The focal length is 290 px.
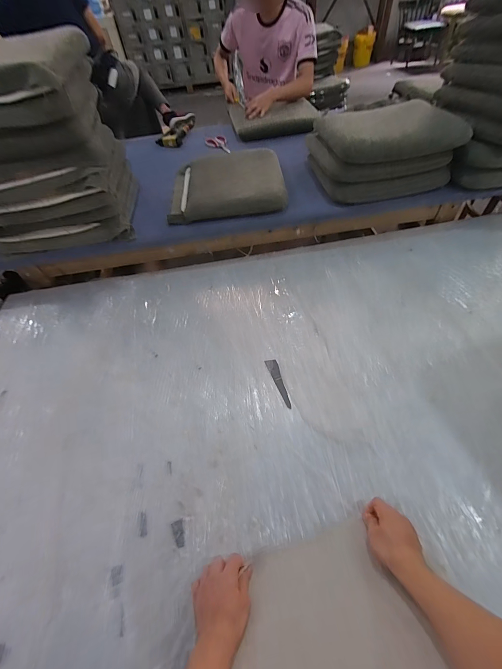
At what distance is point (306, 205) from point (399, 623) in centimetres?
112.7

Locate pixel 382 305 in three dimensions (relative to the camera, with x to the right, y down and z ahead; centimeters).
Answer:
(42.6, -9.6, 95.4)

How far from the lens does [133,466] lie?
2.347ft

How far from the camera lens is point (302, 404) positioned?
774 millimetres

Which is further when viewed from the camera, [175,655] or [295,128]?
[295,128]

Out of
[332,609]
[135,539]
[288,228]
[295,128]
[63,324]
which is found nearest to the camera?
[332,609]

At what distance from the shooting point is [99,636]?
1.788 ft

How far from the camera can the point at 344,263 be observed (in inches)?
42.34

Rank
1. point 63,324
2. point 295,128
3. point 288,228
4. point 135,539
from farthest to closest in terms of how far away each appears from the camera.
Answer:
point 295,128
point 288,228
point 63,324
point 135,539

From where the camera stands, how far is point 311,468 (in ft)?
2.234

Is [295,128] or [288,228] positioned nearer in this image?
[288,228]

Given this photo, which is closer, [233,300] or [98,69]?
[233,300]

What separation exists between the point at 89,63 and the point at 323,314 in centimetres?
111.8

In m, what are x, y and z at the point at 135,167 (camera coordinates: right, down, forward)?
(-0.541, -0.786, 1.377)

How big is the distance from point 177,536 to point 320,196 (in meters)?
1.161

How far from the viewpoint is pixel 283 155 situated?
1.403 m

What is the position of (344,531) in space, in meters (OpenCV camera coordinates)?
(0.186, 0.394, 0.588)

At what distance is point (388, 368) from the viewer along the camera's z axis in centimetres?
81.8

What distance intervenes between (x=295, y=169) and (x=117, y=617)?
155.8 centimetres

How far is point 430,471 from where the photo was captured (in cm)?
65.5

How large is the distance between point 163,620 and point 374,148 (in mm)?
1323

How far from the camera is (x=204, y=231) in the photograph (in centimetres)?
112.7

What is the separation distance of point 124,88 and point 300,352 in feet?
5.728
